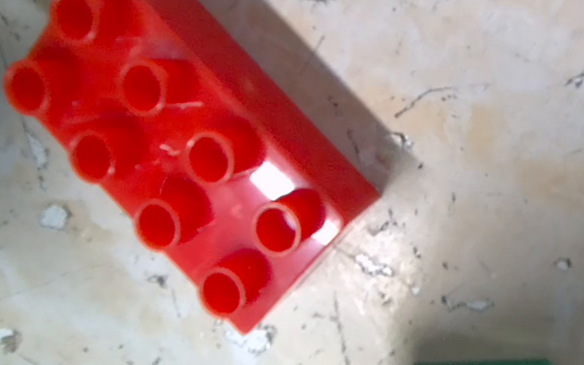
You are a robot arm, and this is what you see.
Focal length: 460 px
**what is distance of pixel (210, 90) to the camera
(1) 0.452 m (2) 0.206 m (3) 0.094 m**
3

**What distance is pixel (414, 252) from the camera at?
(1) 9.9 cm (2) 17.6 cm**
1

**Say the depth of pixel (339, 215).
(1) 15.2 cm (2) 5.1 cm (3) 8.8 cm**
3

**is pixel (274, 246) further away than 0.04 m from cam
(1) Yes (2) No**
1

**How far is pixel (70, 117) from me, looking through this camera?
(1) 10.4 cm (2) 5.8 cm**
1

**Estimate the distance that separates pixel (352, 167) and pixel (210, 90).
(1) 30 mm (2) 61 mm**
1

